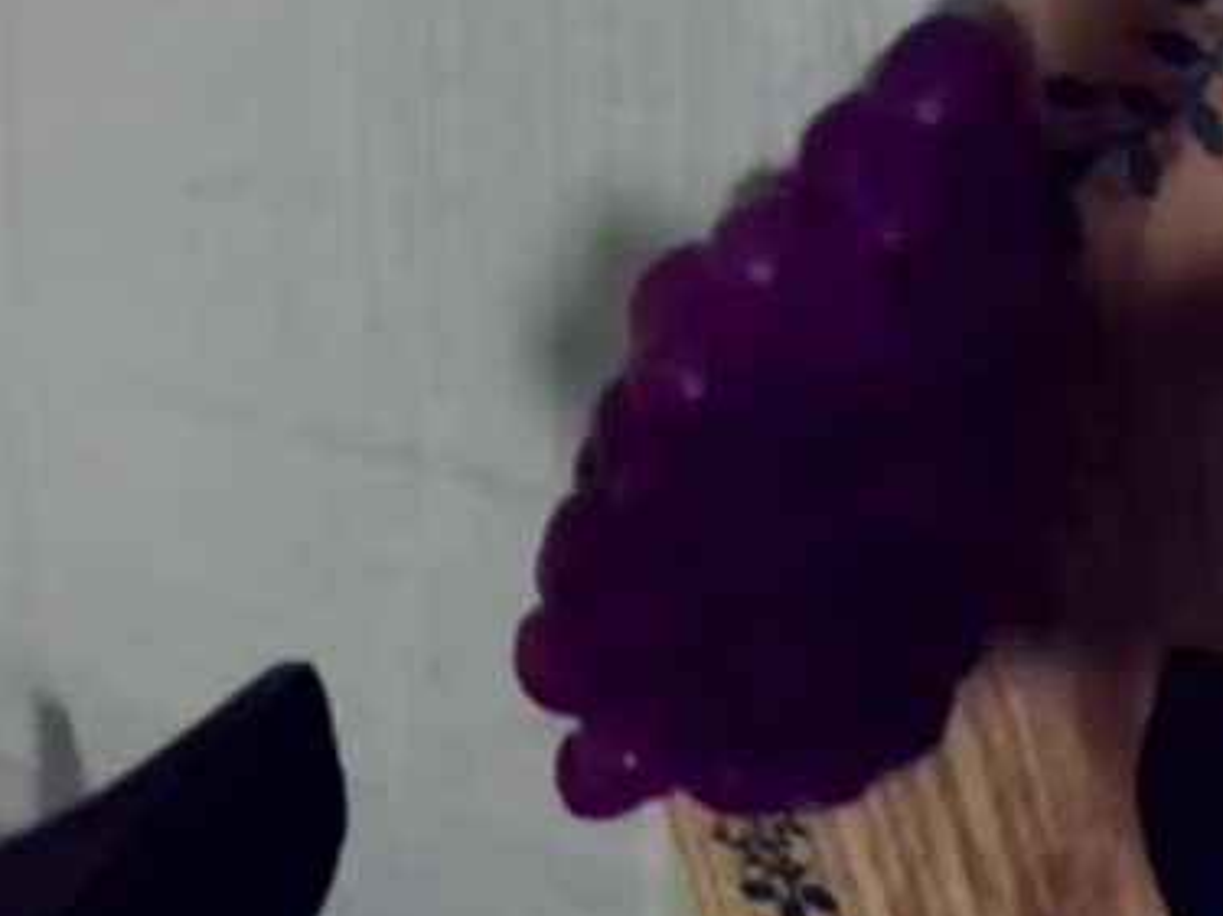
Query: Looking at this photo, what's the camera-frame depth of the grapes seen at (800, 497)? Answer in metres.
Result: 0.152
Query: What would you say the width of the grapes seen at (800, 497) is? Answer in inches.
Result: 2.4
